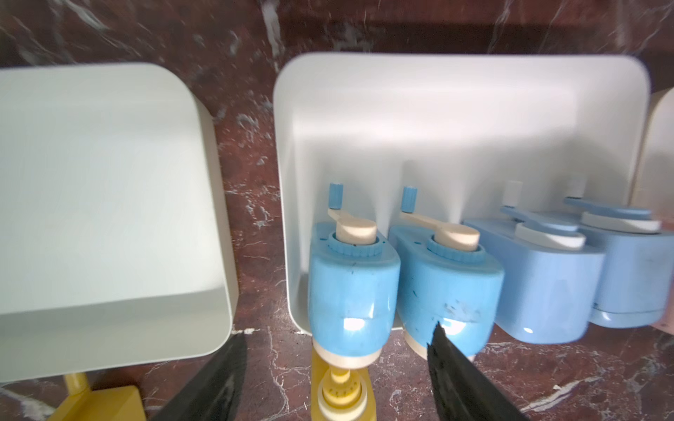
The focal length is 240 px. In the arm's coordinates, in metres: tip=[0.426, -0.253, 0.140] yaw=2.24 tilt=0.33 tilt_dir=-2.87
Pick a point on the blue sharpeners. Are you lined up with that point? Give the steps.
Blue sharpeners: at (351, 287)
Spot straight below the gripper: (328, 297)
Offset right in the image ≈ 0.013 m
Offset up in the image ≈ 0.005 m
Image right, in the arm's axes = (cos(yaw), sin(yaw)) = (cos(2.24), sin(2.24)) = (-0.620, 0.784)
Image up, in the arm's axes = (-sin(yaw), cos(yaw)) = (-0.784, -0.620)
Move = offset right * image right + offset up * image up = 0.013 * (-0.620, 0.784) + 0.005 * (-0.784, -0.620) = (-0.012, 0.007) m
New position = tip + move = (0.426, -0.253) + (-0.012, 0.007) = (0.414, -0.246) m
Distance to move = sqrt((-0.012)^2 + 0.007^2) = 0.014 m
Lined up (within 0.02 m)? 0.014 < 0.02, so yes
